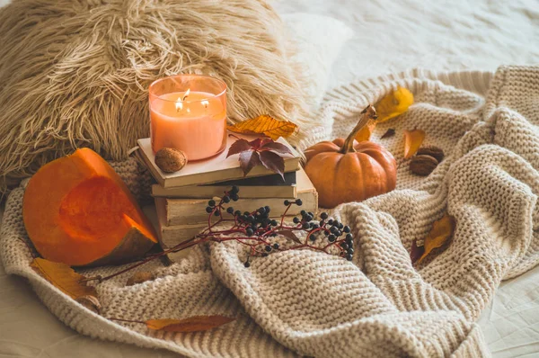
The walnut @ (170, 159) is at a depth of 1008 mm.
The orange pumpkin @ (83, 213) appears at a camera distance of 1045 mm.
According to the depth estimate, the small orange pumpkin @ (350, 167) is 1144 mm from the camera.
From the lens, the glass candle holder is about 1036 mm away.
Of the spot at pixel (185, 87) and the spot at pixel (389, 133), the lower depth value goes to the spot at pixel (185, 87).
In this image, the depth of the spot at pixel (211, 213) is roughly 1038 mm.
